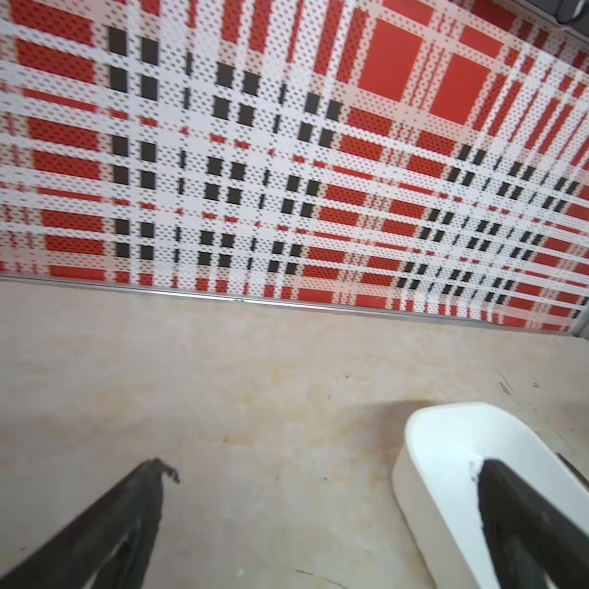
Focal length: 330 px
Which direction, left or right, aligns the end effector with the bin near 443,448? -> right
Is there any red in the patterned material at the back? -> Yes, there is.
Along the gripper's pointing direction, how far is the fingertip plane from the bin near 443,448? Give it in millimeters. -> 185
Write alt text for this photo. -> Dark gripper fingers reach over a pale, stained surface with a white container at the right and a plaid sheet behind.
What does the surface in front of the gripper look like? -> It is a flat, pale beige surface with some faint stains and dark marks.
